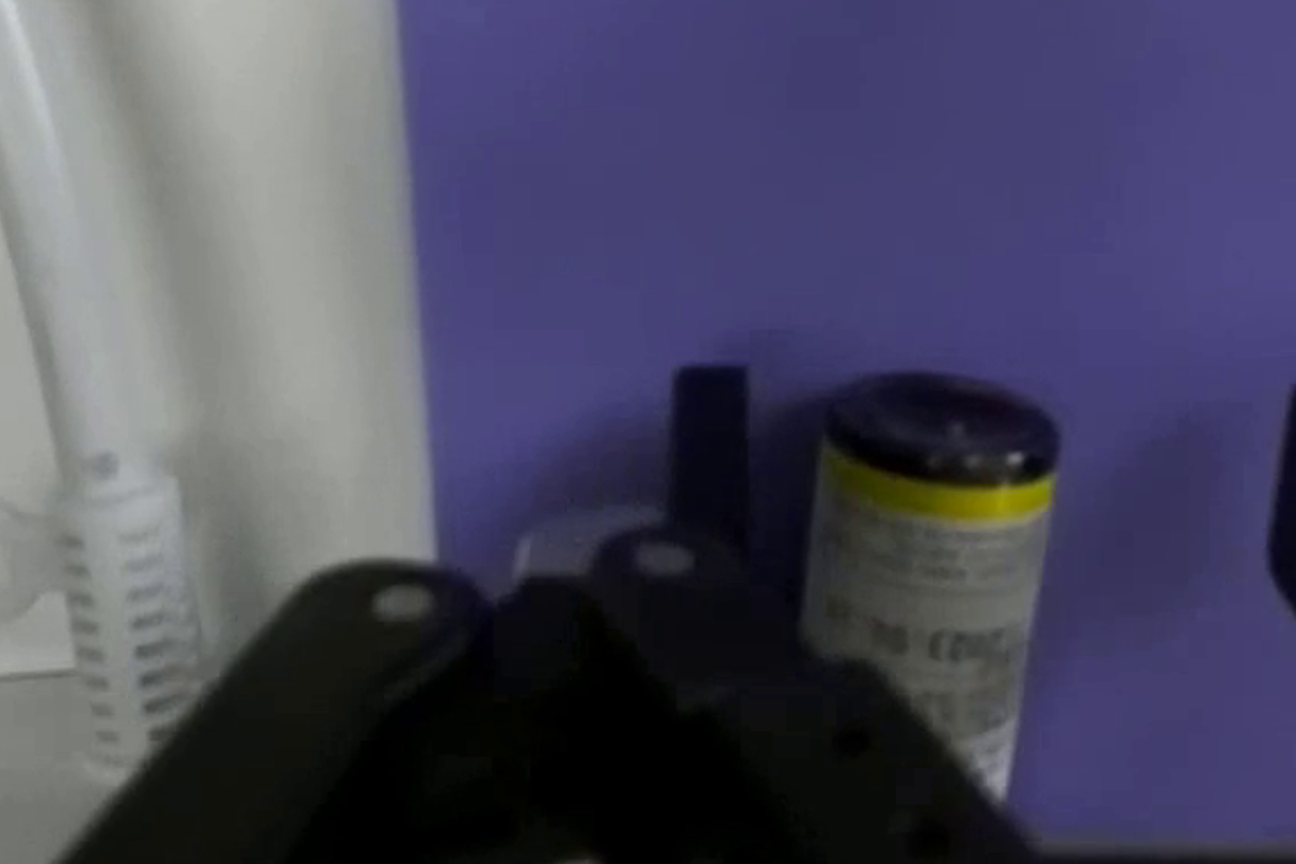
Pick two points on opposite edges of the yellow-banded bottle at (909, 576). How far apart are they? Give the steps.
Physical span ≈ 2.4 cm
Edges: (805, 560), (1038, 596)
Apparent span = √((1038 − 805)² + (596 − 560)²) = 236 px
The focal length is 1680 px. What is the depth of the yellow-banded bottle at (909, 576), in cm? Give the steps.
Distance from the camera = focal length × physical span / apparent span = 1680 × 2.4 / 236 = 17.1 cm
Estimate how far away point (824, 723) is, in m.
0.098
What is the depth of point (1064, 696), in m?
0.193
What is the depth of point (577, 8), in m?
0.170
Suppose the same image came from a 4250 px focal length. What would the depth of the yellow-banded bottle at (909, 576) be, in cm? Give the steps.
Distance from the camera = focal length × physical span / apparent span = 4250 × 2.4 / 236 = 43.2 cm
